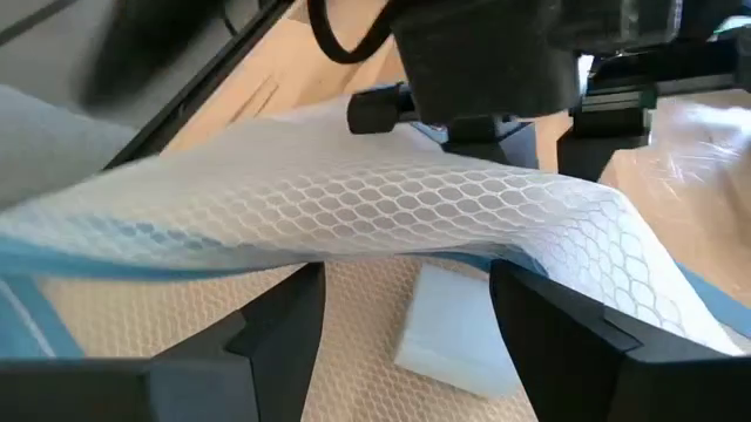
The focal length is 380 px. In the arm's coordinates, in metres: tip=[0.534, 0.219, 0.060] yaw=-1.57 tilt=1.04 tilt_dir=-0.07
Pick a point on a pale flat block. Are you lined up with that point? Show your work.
Pale flat block: at (453, 329)
Where the gripper would land, going straight down: (378, 357)
Error right in the image ≈ 0.035 m
Error up in the image ≈ 0.014 m
Image right, in the arm's axes = (cos(yaw), sin(yaw)) = (cos(-1.57), sin(-1.57)) = (0.001, -1.000)
Image up, in the arm's axes = (-sin(yaw), cos(yaw)) = (1.000, 0.001)
Move = error right × image right + error up × image up = 0.035 × (0.001, -1.000) + 0.014 × (1.000, 0.001) = (0.014, -0.035) m
Target = tip + move = (0.534, 0.219) + (0.014, -0.035) = (0.548, 0.184) m
Length of the move = √(0.014² + (-0.035)²) = 0.038 m
Lined up (within 0.02 m)? 0.038 ≥ 0.02, so no
